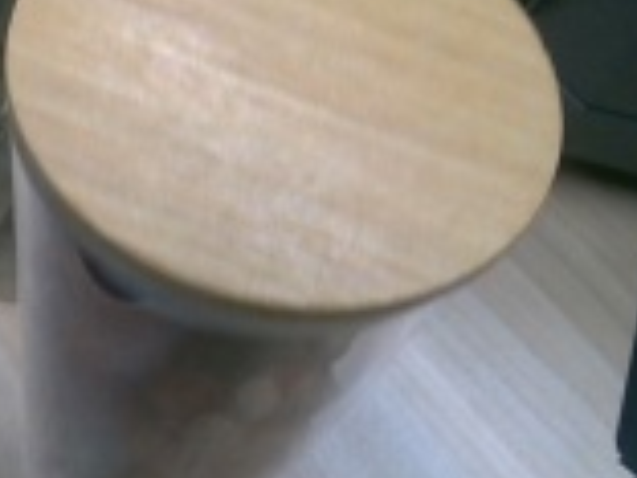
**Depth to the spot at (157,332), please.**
about 0.107 m

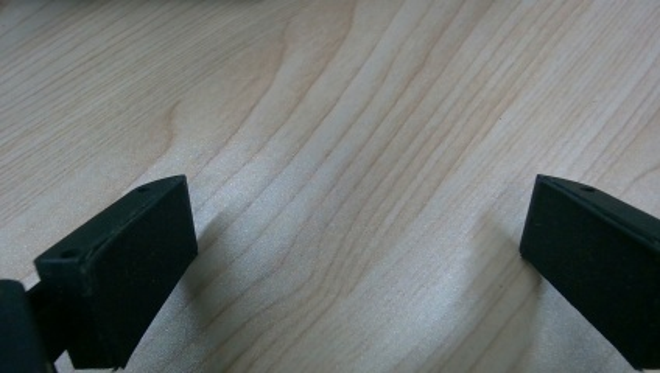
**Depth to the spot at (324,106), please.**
about 0.116 m

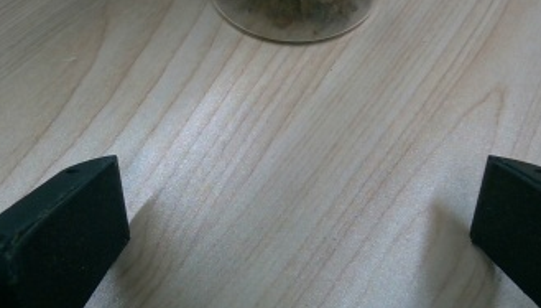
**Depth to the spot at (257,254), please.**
about 0.094 m

